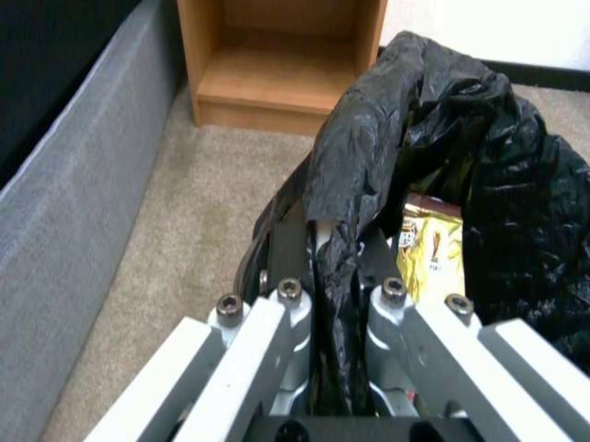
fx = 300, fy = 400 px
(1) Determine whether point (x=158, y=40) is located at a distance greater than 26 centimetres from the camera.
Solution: Yes
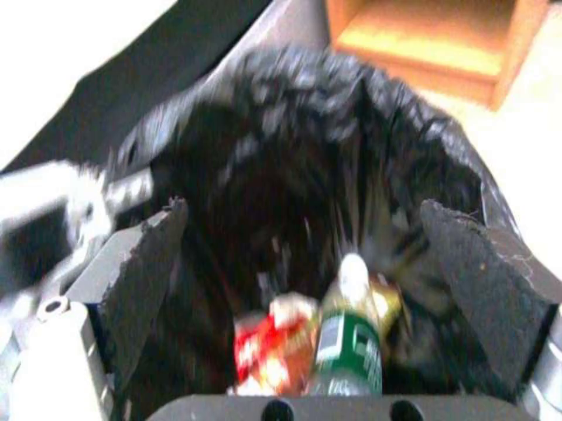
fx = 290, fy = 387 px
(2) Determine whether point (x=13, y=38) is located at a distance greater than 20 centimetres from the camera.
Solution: Yes
